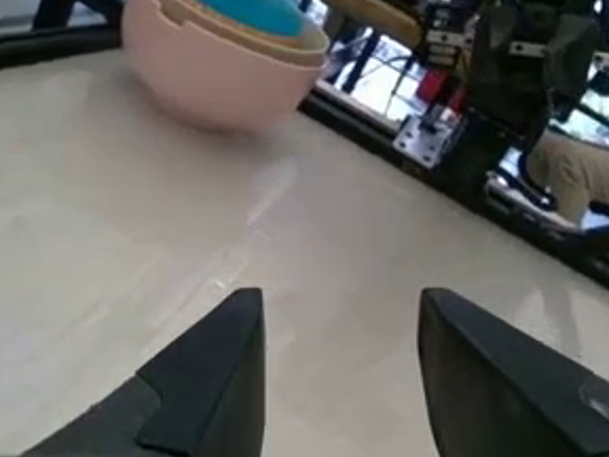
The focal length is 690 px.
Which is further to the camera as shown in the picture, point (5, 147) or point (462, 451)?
point (5, 147)

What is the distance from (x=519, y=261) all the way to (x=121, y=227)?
1.390 feet

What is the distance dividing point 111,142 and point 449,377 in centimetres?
43.7

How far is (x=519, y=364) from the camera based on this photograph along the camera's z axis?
7.9 cm

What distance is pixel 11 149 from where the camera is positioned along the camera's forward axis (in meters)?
0.42

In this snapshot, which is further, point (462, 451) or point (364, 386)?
point (364, 386)

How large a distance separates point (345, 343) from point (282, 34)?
0.980 feet

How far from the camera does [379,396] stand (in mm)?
390

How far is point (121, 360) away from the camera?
322 millimetres

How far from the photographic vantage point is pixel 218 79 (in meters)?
0.52

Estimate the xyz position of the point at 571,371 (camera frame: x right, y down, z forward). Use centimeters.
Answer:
(3.0, 1.6, 7.8)

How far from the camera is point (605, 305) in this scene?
696 millimetres

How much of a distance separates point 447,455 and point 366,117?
2.365ft

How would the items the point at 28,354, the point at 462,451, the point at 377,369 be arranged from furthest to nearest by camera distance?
the point at 377,369
the point at 28,354
the point at 462,451

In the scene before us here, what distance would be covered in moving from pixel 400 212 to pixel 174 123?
22.6 centimetres

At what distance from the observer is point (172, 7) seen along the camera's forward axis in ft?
1.66

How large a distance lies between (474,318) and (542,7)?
607 millimetres

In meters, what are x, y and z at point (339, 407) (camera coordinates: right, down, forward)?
(0.018, 0.094, 0.366)

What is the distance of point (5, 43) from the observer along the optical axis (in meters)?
0.51

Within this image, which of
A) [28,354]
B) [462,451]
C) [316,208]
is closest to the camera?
[462,451]

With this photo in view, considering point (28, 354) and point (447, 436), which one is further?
point (28, 354)

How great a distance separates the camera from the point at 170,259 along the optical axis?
0.41 m

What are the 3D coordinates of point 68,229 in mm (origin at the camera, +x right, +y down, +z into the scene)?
(-134, 0, 382)
